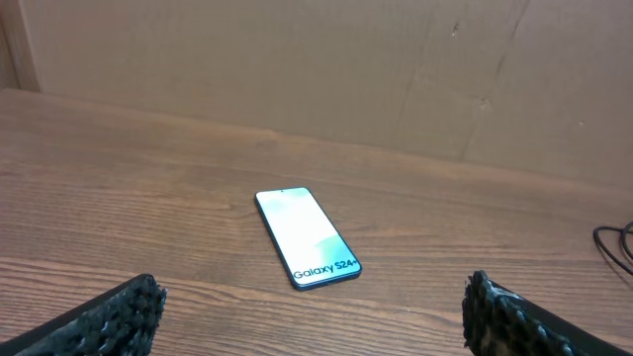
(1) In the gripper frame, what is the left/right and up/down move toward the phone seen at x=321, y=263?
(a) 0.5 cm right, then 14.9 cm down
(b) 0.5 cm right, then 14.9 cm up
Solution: (a) 0.5 cm right, then 14.9 cm down
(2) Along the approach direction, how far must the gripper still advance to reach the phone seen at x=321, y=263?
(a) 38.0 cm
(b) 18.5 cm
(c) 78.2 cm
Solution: (b) 18.5 cm
